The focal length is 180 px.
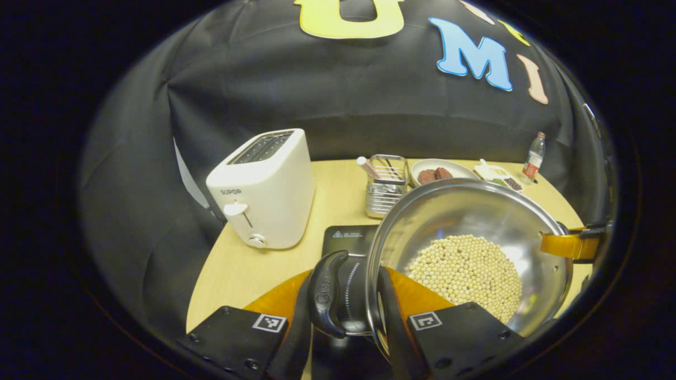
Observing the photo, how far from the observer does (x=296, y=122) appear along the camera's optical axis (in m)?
0.496

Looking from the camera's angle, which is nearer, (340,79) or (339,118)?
(340,79)

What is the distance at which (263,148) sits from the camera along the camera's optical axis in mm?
303

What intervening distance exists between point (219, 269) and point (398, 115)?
631 mm

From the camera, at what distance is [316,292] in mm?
96

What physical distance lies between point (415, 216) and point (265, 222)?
0.212m

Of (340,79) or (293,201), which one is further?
(340,79)

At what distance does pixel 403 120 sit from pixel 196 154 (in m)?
0.757

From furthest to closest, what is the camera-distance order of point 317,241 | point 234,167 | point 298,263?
point 317,241 > point 298,263 > point 234,167

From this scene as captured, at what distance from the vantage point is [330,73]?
1.314 ft

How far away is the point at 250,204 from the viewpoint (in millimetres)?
231

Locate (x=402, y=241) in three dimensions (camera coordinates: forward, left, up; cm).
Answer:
(18.7, -7.3, -6.6)

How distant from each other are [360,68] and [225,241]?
0.595 meters

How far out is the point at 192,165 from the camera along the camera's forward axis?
1.852ft

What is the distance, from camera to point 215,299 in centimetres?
20.5

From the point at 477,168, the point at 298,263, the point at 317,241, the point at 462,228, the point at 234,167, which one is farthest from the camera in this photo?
the point at 477,168

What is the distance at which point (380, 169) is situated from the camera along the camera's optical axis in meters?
0.399

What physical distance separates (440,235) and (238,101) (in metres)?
0.633

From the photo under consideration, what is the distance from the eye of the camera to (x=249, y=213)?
0.794 feet

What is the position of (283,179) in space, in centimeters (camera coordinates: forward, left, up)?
(25.1, 7.9, 1.8)

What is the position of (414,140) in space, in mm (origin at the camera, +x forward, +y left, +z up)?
(523, -243, 184)

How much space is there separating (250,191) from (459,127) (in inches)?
24.80

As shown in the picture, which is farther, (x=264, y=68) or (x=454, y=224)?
(x=264, y=68)
